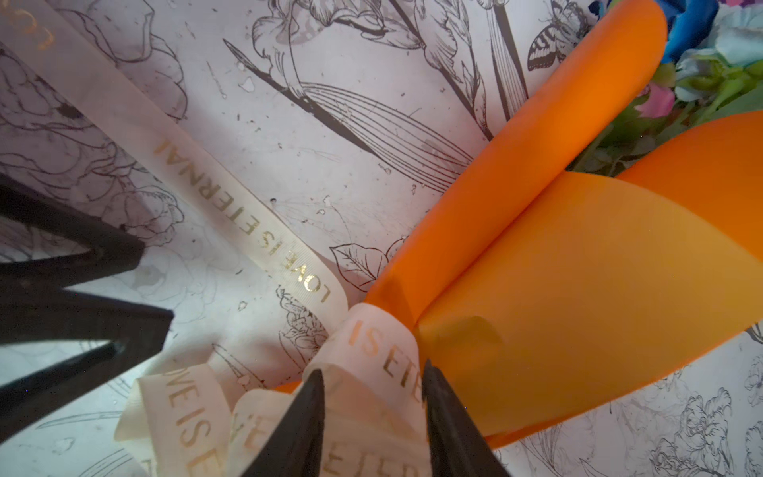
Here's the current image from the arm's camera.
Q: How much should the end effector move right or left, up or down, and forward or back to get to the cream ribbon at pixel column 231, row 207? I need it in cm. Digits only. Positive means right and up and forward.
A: -7, +3, +7
